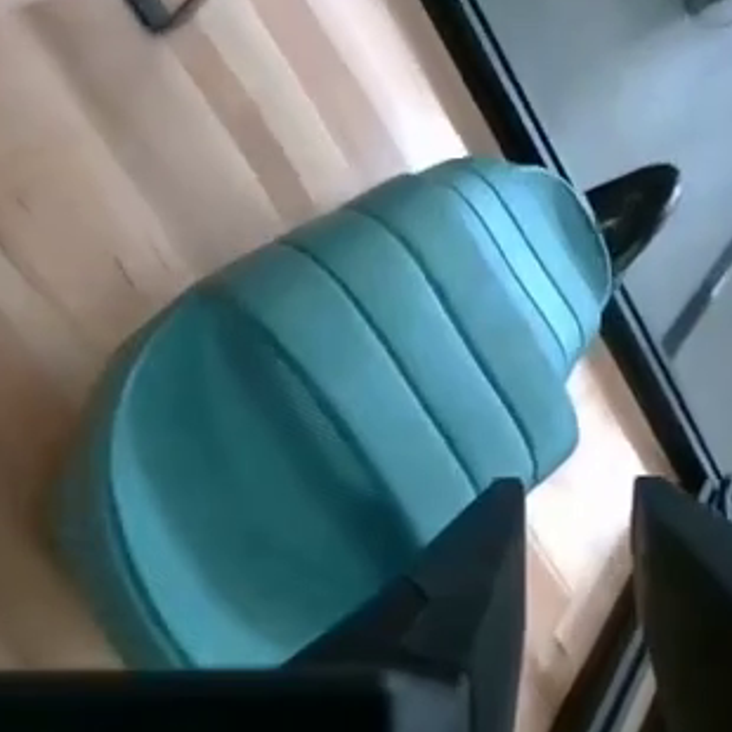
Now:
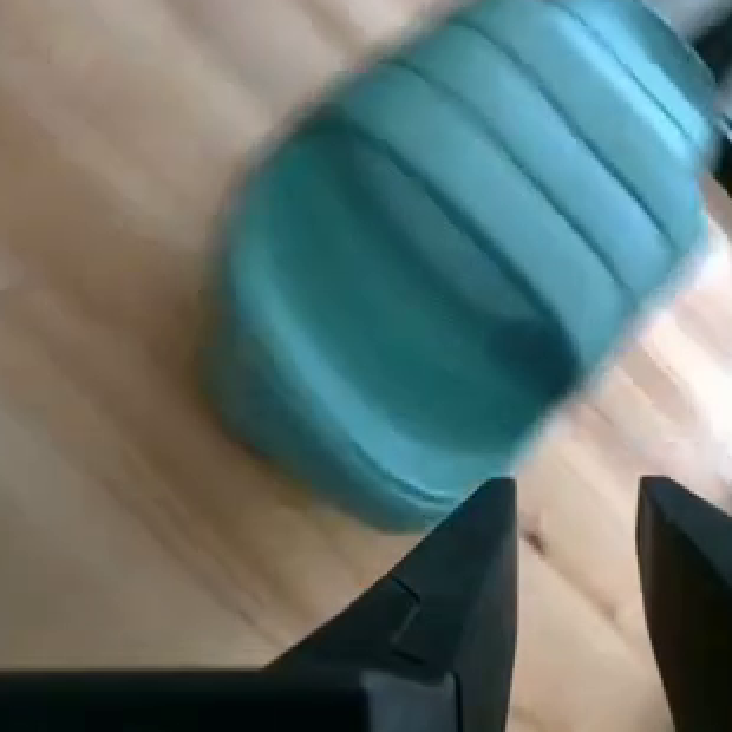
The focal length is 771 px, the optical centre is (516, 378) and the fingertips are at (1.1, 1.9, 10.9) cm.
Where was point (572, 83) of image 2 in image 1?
[474, 297]
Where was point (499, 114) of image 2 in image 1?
[395, 323]
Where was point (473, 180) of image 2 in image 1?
[355, 383]
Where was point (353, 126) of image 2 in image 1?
[242, 308]
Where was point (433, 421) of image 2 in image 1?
[257, 599]
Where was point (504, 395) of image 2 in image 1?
[344, 575]
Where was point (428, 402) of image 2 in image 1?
[257, 582]
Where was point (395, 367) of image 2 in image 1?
[238, 543]
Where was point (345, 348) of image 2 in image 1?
[193, 523]
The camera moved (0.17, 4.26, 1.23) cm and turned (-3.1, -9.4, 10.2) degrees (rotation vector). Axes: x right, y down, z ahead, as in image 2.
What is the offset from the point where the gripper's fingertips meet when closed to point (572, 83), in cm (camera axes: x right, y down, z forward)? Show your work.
Same point in image 1: (474, 297)
Lens distortion: small
Without the rotation = (474, 297) rotated by (3.1, 9.4, -10.2) degrees = (583, 252)
Shift in y = 252 - 83 = 169 px
Pixels from centre = 252 - 378 = -126 px
Depth = (focal length * move down - pixels from centre * move ahead) / shift = (771 * 4.26 - (-126) * 1.23) / 169 = (3284.46 - (-154.98)) / 169 = 3439.44 / 169 = 20.4 cm
Right of the camera = (x - centre x) * depth / focal length = (572 - 516) * 20.4 / 771 = 1.5 cm
Down from the camera = (y - centre y) * depth / focal length = (83 - 378) * 20.4 / 771 = -7.8 cm
From the fingertips = (right, down, depth) - fingertips = (1.5, -7.8, 20.4) - (1.1, 1.9, 10.9) = (0.4, -9.7, 9.5) cm
Between the fingers? no
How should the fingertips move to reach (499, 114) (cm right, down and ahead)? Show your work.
Same point in image 1: (395, 323)
Lens distortion: small
Without the rotation = (395, 323) rotated by (3.1, 9.4, -10.2) degrees = (510, 293)
Shift in y = 293 - 114 = 179 px
Pixels from centre = 293 - 378 = -85 px
Depth = (focal length * move down - pixels from centre * move ahead) / shift = (771 * 4.26 - (-85) * 1.23) / 179 = (3284.46 - (-104.55)) / 179 = 3389.01 / 179 = 18.9 cm
Right of the camera = (x - centre x) * depth / focal length = (499 - 516) * 18.9 / 771 = -0.4 cm
Down from the camera = (y - centre y) * depth / focal length = (114 - 378) * 18.9 / 771 = -6.5 cm
From the fingertips = (right, down, depth) - fingertips = (-0.4, -6.5, 18.9) - (1.1, 1.9, 10.9) = (-1.5, -8.4, 8.0) cm
Between the fingers? no
